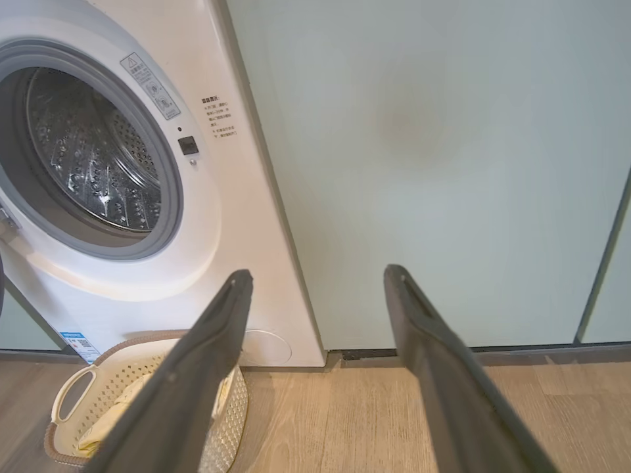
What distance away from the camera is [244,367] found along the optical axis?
0.68 metres

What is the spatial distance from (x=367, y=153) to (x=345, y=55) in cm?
10.4

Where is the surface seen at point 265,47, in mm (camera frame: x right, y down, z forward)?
(-50, -190, 321)

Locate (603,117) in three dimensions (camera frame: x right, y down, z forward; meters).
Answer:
(0.295, -0.123, 0.315)

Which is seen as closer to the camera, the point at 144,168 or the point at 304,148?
the point at 304,148

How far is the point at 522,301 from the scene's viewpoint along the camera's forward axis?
18.14 inches

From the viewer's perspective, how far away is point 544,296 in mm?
452

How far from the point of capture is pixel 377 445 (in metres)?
0.50

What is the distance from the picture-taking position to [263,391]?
0.63 metres

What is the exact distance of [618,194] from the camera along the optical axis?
1.173 feet

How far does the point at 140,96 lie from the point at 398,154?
31.2cm

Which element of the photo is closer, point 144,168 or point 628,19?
point 628,19

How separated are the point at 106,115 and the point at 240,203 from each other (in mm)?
230

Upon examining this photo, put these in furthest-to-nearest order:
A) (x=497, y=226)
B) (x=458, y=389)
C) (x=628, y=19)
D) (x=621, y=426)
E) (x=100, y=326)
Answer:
(x=100, y=326) → (x=621, y=426) → (x=497, y=226) → (x=628, y=19) → (x=458, y=389)

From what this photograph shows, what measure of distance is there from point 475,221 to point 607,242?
0.17 m

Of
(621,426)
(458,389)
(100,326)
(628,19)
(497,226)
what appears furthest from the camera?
(100,326)

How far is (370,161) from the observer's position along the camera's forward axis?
37.4cm

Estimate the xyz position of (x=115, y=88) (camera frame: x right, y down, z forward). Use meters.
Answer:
(-0.238, -0.176, 0.377)

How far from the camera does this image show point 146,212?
51.9cm

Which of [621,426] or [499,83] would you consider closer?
[499,83]

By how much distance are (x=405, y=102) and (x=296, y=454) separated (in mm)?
542

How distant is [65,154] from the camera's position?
50.1cm

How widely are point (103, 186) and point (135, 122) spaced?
0.18 metres
